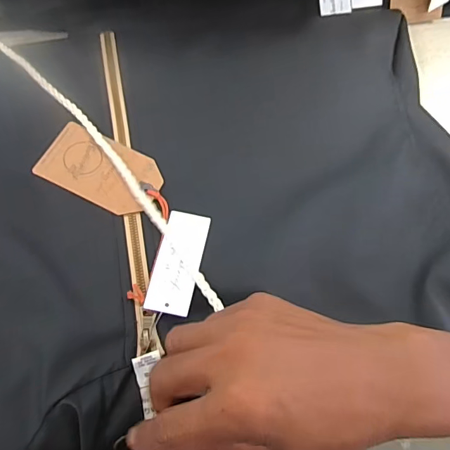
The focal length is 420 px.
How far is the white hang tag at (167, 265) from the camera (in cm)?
31.4
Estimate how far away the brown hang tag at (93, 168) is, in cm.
34.8
